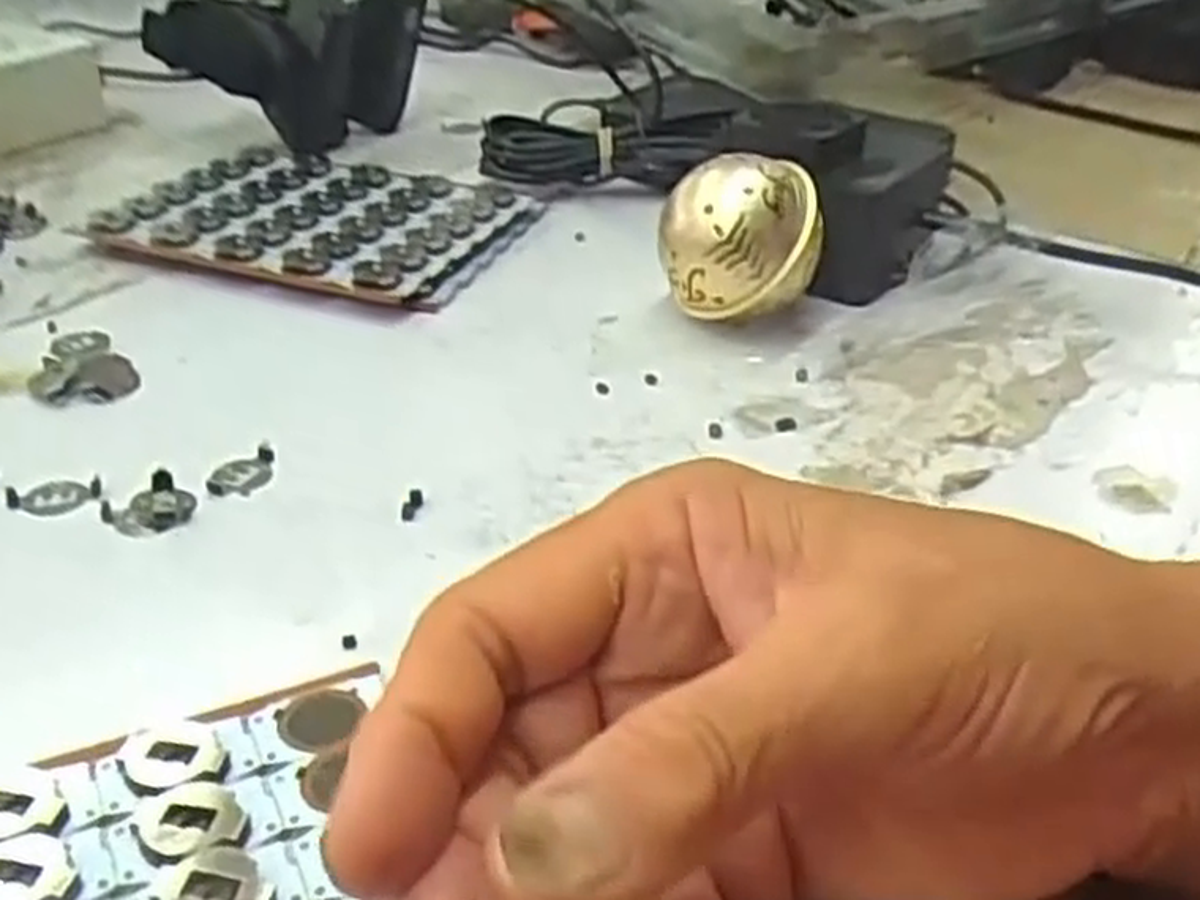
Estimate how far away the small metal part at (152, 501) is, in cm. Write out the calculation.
Endpoints: (118, 531), (190, 492)
Real size ≈ 2.2 cm
Size in the image = sqrt((190 - 118)^2 + (531 - 492)^2) = 82 px
Focal length ≈ 1220 px
Distance = focal length * real size / size in the image = 1220 * 2.2 / 82 = 32.7 cm
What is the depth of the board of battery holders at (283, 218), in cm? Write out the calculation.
Endpoints: (84, 234), (541, 203)
Real size ≈ 18.2 cm
Size in the image = sqrt((541 - 84)^2 + (234 - 203)^2) = 458 px
Distance = focal length * real size / size in the image = 1220 * 18.2 / 458 = 48.5 cm
